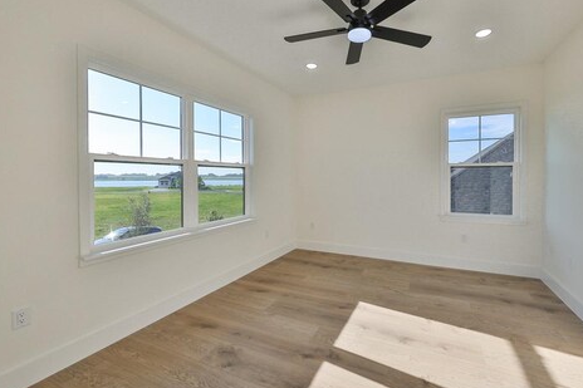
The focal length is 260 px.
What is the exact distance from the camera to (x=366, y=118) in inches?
153

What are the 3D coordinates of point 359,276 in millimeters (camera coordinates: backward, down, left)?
(-3267, 1044, -921)

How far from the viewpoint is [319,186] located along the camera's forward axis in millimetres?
4401

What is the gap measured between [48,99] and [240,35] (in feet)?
5.13

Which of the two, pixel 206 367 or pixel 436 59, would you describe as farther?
pixel 436 59

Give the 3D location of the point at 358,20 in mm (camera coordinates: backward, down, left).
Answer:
(-1783, -1278, -514)

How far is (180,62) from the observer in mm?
2668

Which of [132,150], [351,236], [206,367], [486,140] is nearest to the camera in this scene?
[206,367]

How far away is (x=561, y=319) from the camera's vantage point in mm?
2005

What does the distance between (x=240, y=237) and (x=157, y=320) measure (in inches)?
47.7

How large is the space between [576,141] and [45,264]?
4302mm

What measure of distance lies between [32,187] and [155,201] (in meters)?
0.84

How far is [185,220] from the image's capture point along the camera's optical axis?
2862 millimetres

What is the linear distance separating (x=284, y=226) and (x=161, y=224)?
80.8 inches

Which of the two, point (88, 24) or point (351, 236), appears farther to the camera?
point (351, 236)

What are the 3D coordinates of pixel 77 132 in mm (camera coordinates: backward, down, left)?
(-2058, -445, 1452)

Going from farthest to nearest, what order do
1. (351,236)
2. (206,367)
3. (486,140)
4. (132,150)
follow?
(351,236), (486,140), (132,150), (206,367)

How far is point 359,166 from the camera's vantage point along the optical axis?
4005 millimetres

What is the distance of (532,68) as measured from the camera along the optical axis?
271cm

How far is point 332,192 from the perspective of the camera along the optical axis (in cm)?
429

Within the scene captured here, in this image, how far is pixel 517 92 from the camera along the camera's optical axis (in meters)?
2.81

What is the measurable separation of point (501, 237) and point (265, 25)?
371 centimetres

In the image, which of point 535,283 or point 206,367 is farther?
point 535,283
